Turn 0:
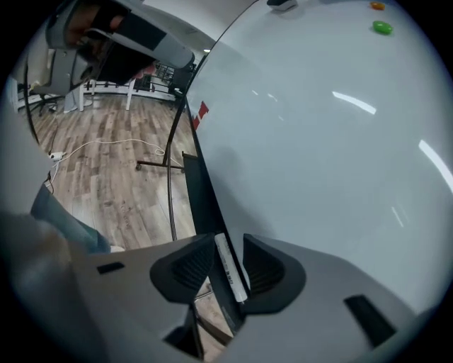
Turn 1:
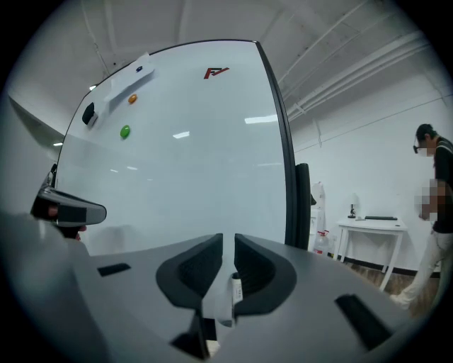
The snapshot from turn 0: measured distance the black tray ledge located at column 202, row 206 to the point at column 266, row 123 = 16.7 cm
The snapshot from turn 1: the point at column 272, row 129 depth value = 17.7 cm
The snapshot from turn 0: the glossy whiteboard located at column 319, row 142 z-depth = 8.1 cm
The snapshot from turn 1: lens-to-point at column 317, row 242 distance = 133.5 cm
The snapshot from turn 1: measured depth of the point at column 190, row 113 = 18.2 cm
